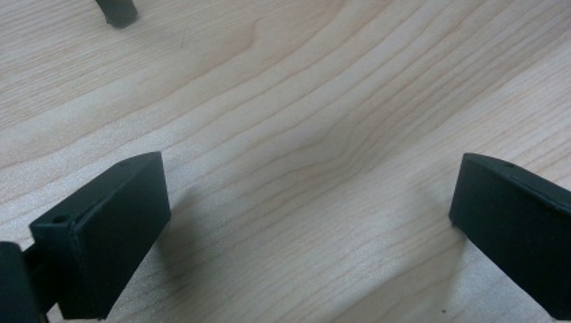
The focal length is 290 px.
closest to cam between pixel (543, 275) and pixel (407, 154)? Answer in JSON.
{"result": "pixel (543, 275)"}
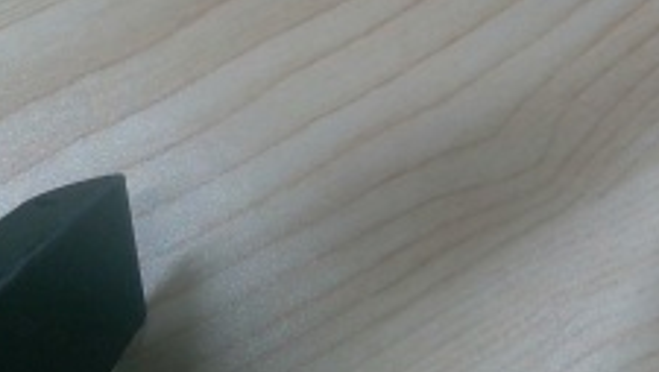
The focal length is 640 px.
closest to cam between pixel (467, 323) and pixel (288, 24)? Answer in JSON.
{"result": "pixel (467, 323)"}
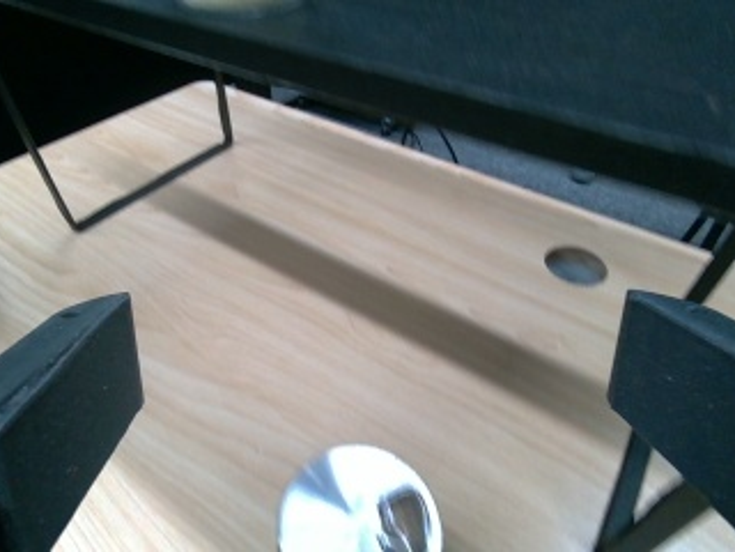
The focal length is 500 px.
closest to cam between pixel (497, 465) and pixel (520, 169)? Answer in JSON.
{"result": "pixel (497, 465)"}
